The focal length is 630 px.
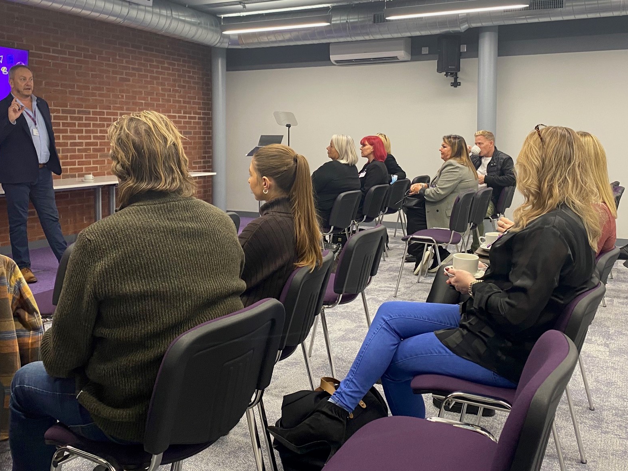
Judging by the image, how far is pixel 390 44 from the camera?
8.02m

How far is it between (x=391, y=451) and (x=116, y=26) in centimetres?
723

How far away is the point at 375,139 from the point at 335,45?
261cm

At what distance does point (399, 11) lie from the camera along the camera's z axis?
6.93 m

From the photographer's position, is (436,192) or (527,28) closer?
(436,192)

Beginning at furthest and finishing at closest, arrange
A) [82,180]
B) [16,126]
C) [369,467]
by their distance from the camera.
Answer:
[82,180] → [16,126] → [369,467]

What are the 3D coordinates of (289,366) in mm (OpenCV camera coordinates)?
(-129, 684, 3294)

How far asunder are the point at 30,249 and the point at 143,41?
302cm

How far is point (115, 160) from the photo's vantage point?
167 cm

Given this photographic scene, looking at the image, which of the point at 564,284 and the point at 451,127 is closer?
the point at 564,284

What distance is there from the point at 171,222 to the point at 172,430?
0.49 m

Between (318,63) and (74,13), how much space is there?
3615 millimetres

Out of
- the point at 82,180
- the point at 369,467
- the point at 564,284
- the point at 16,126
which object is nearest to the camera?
the point at 369,467

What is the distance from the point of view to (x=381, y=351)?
213 cm

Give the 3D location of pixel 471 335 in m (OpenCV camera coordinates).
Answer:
(0.50, 0.32, 1.99)

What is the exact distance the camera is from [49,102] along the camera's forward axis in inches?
268

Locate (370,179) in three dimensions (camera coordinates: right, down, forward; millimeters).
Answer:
(553, -543, 6129)

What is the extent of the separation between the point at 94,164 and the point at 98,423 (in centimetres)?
646

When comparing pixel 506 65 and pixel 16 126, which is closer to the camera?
pixel 16 126

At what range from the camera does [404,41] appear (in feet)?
26.2

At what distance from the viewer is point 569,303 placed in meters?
1.93

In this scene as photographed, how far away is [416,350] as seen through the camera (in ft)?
6.73

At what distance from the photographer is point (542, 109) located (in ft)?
24.7
